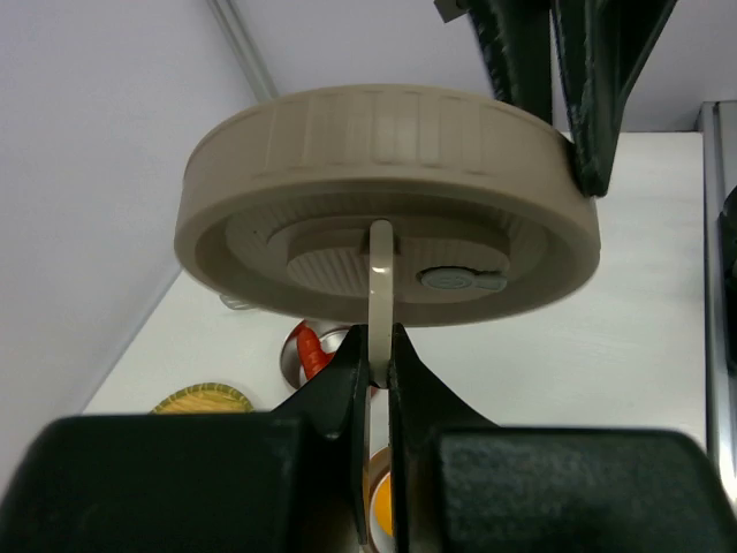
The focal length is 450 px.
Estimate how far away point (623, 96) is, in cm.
10.9
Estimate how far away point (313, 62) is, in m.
0.789
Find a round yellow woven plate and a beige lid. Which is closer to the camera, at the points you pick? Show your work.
Round yellow woven plate: at (211, 396), depth ≈ 54.1 cm
Beige lid: at (290, 181), depth ≈ 8.2 cm
Compare the depths: 8.2 < 54.1
Answer: beige lid
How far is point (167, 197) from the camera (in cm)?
70.2
